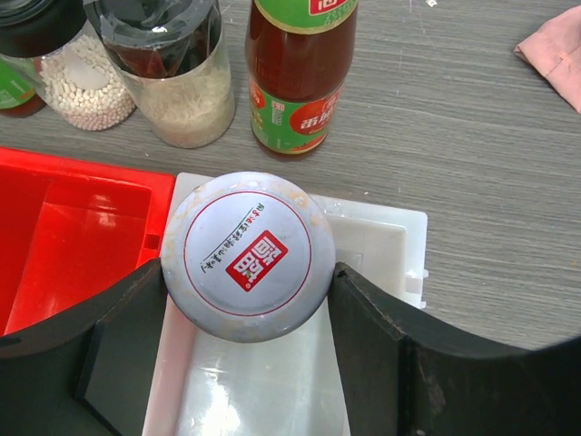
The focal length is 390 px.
Depth reading at point (278,146) in inches? 9.8
Distance to point (201,255) exceeds distance to point (95,351) by how much in inches? 2.2
What is the depth separation between point (517,402) and point (500,146), the farther of the two in inches? 9.3
What's the depth of point (140,307) in this frame in inches? 4.3
